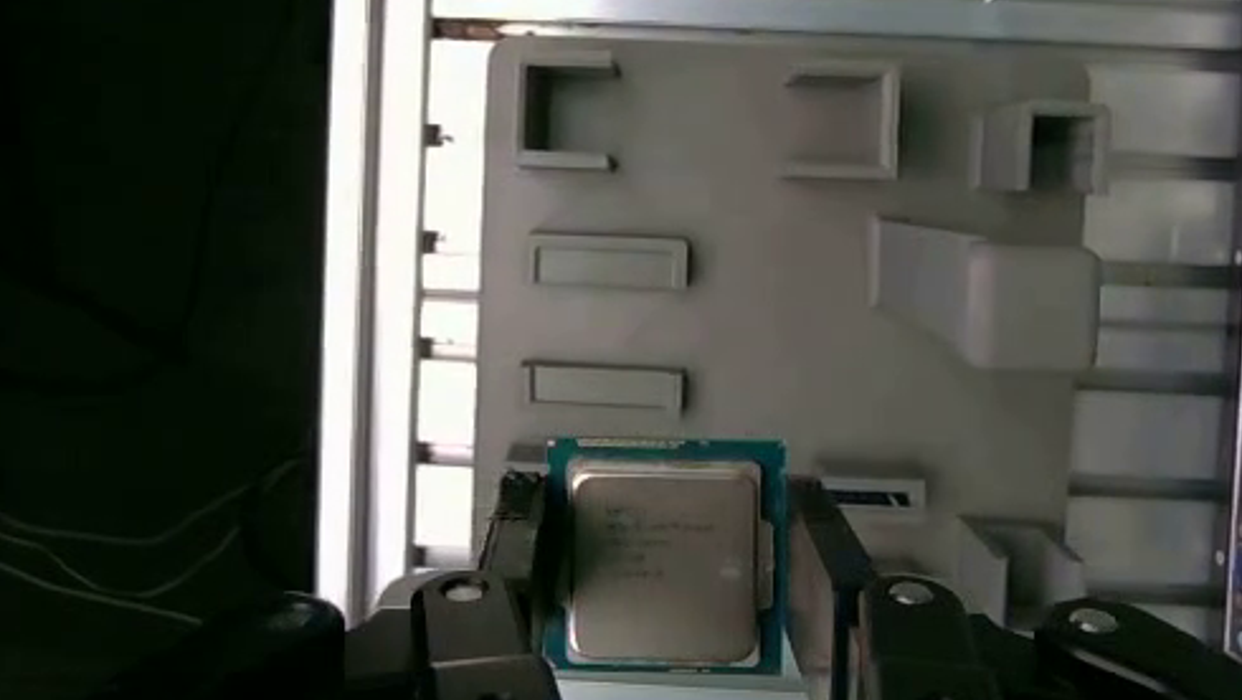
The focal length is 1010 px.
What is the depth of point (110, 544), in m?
1.255
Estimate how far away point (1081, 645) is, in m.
0.103
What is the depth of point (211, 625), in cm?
10.0
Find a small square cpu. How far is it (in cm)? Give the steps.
Pixel: (670, 566)
Endpoints: (662, 668), (669, 442)
Size in pixels = √((669 − 662)² + (668 − 442)²) = 226 px
Real size ≈ 3.5 cm
Depth = focal length × real size / size in pixels = 1010 × 3.5 / 226 = 15.6 cm
